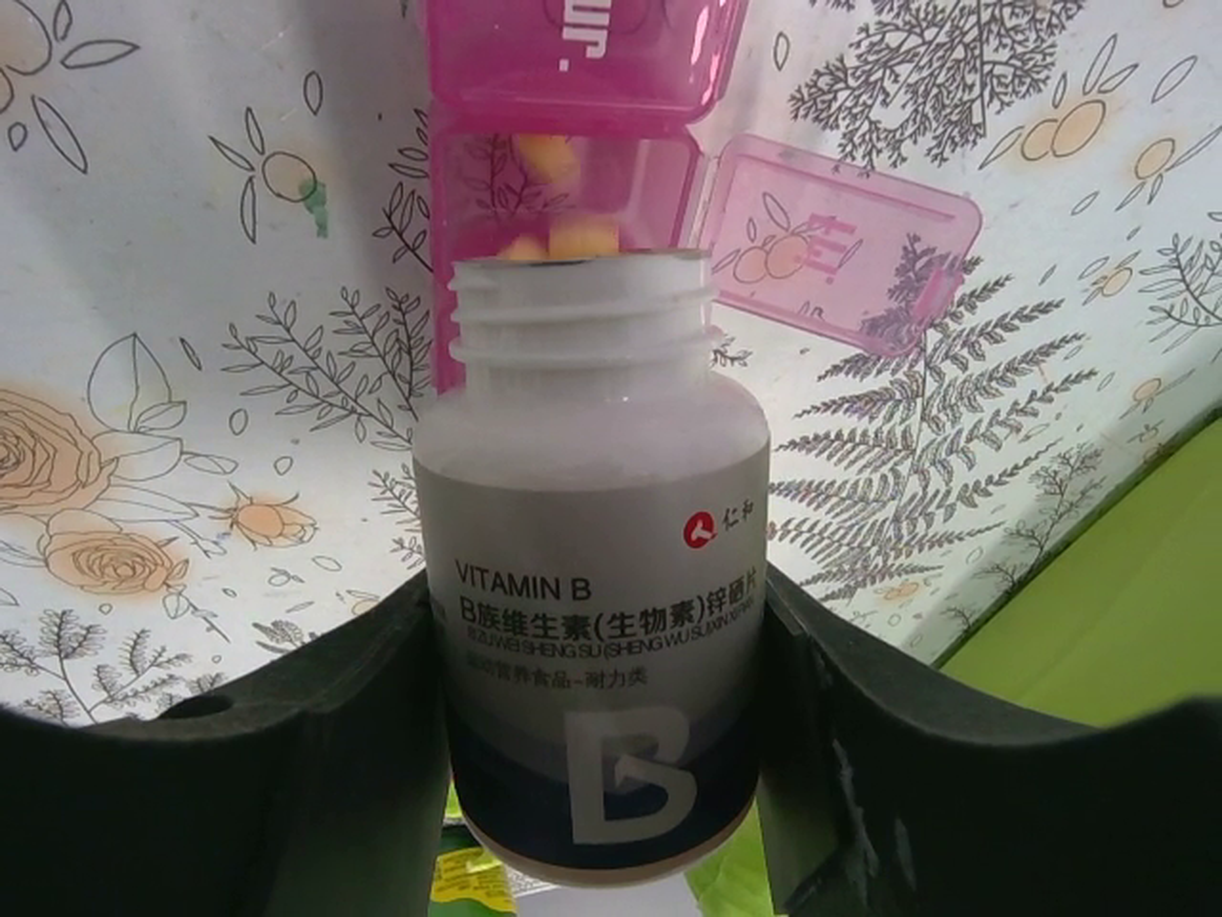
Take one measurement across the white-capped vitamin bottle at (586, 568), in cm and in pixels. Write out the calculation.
Actual span: about 4.6 cm
Edge pixels: (428, 568), (764, 568)
Span in the image = 764 - 428 = 336 px
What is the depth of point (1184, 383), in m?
0.219
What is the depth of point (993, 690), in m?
0.301
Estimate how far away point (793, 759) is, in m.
0.098
